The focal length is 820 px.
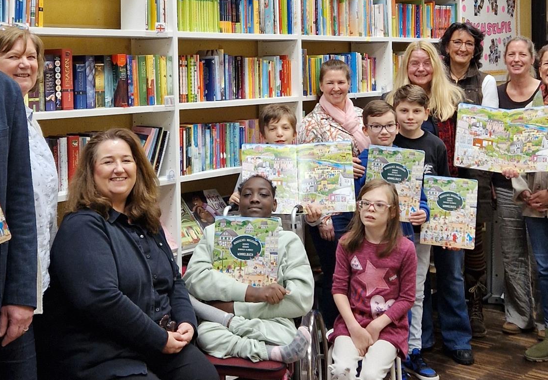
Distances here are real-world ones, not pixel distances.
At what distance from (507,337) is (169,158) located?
2421mm

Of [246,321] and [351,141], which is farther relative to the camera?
[351,141]

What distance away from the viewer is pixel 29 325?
2465 mm

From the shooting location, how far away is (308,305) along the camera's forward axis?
3.26 metres

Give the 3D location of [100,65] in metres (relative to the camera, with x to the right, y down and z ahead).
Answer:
(-0.78, -0.56, 3.68)

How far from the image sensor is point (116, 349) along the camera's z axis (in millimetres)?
2768

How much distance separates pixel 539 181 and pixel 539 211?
0.16m

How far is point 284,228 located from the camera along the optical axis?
375 centimetres

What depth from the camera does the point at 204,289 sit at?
327cm

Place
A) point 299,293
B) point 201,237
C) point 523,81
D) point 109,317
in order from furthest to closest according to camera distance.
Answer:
point 523,81
point 201,237
point 299,293
point 109,317

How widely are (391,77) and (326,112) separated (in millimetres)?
1212

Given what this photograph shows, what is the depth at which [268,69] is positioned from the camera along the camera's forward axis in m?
4.64

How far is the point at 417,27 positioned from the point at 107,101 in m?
2.87

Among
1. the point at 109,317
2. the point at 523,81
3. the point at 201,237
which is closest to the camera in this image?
the point at 109,317

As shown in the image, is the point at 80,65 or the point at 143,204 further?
the point at 80,65

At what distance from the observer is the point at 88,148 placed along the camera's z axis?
2939mm

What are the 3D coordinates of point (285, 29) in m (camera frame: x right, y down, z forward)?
(0.06, -0.92, 4.68)

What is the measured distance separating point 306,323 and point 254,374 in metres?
0.38

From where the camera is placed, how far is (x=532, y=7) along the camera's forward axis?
301 inches

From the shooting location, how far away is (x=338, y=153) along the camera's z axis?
3835 millimetres

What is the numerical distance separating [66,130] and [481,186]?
2472mm

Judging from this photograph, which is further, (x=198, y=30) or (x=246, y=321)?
(x=198, y=30)

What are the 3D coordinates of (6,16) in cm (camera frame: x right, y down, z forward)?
(-105, -68, 320)
